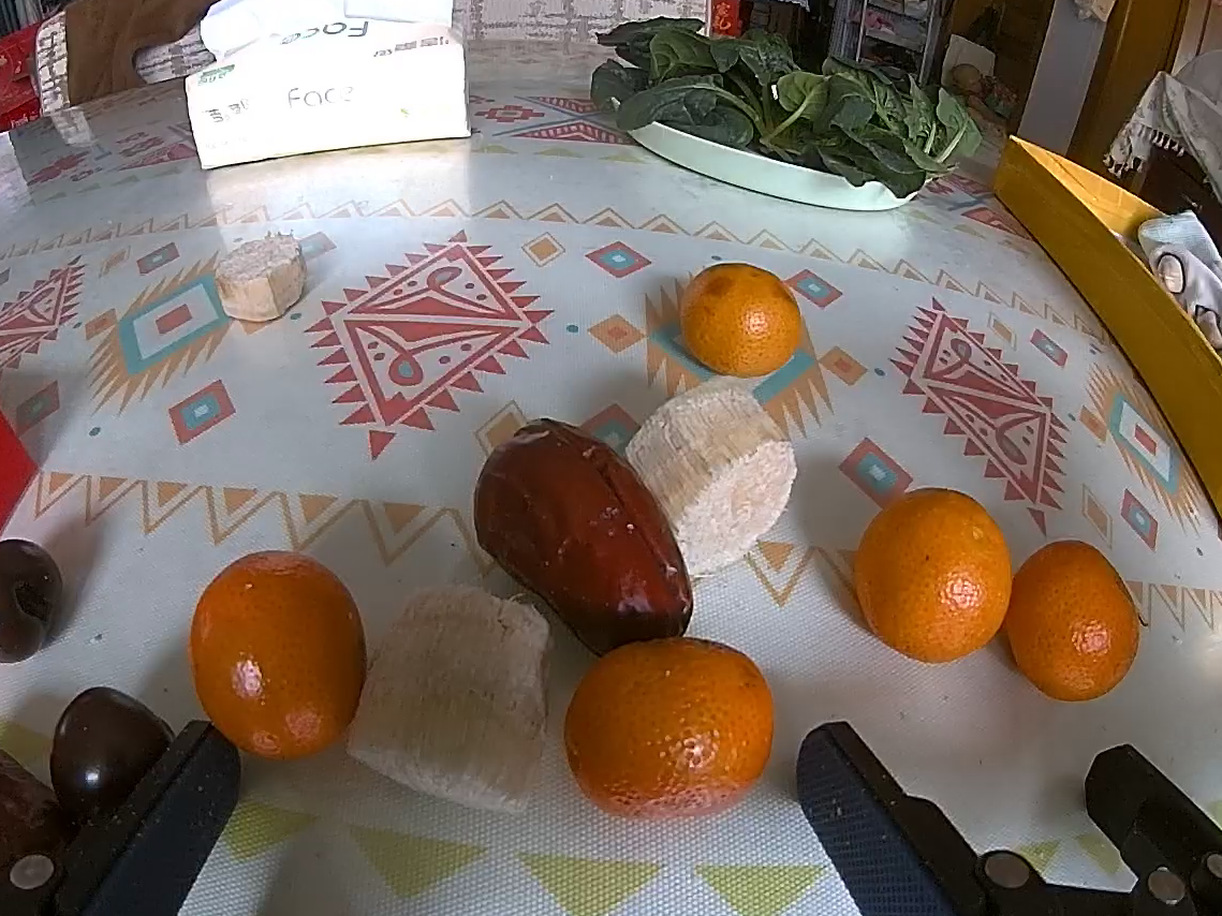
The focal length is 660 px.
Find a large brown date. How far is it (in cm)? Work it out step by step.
Pixel: (567, 516)
Edge pixels: (493, 449), (686, 628)
Size in pixels = √((686 - 493)² + (628 - 449)²) = 263 px
True size ≈ 4.5 cm
Depth = focal length · true size / size in pixels = 660 · 4.5 / 263 = 11.3 cm
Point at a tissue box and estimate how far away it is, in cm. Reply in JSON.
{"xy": [335, 86], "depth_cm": 24.0}
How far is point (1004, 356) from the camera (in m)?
0.18
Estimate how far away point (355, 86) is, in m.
0.24
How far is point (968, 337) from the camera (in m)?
0.19
